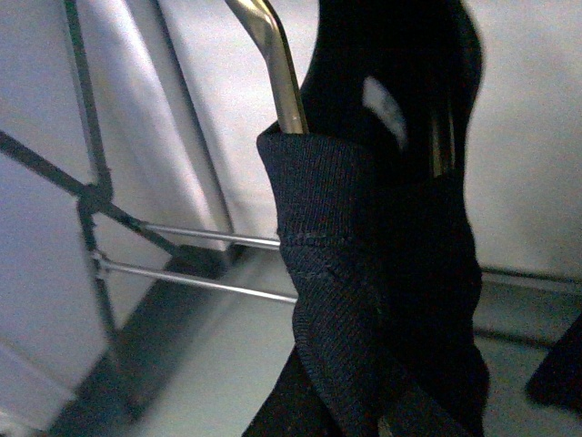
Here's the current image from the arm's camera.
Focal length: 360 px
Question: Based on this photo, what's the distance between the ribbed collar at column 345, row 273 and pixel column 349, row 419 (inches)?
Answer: 1.1 inches

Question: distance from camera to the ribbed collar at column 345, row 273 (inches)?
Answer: 2.7 inches

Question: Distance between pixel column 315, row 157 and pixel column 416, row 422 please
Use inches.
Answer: 2.0 inches

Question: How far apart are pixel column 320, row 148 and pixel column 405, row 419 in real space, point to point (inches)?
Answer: 2.0 inches

